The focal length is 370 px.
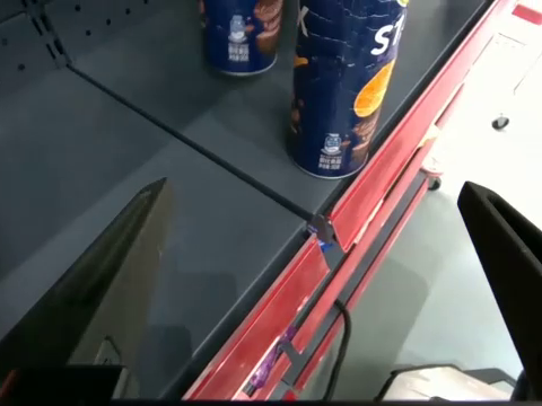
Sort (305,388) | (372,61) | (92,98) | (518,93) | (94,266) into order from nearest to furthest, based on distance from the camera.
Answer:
(94,266), (372,61), (92,98), (305,388), (518,93)

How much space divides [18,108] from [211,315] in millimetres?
254

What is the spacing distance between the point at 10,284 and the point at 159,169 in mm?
123

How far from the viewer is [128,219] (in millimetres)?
101

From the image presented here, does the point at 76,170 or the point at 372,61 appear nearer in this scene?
the point at 372,61

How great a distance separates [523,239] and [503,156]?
1.767 meters

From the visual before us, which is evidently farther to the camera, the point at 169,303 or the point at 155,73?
the point at 155,73

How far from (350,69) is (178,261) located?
16.5 cm

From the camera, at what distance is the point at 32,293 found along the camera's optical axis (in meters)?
0.242

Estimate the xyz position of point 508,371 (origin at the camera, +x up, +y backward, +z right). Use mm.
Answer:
(-529, -1120, 745)

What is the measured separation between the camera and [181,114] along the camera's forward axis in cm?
33.4

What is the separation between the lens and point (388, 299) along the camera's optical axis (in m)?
1.235

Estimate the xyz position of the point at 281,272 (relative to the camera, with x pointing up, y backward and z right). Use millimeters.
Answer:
(-48, -254, 7)

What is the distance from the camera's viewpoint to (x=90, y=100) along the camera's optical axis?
1.120ft

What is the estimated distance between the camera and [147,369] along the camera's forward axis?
21.7 cm

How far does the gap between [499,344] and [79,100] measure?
135.1cm

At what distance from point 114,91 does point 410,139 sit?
0.279m

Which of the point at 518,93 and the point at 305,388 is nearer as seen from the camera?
the point at 305,388

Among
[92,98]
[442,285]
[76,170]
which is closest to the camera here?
[76,170]

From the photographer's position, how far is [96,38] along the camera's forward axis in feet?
1.248

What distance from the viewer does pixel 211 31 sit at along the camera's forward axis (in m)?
0.321

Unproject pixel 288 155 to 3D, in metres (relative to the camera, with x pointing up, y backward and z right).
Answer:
(0.039, -0.311, 0.015)

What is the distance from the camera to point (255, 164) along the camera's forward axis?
304 mm
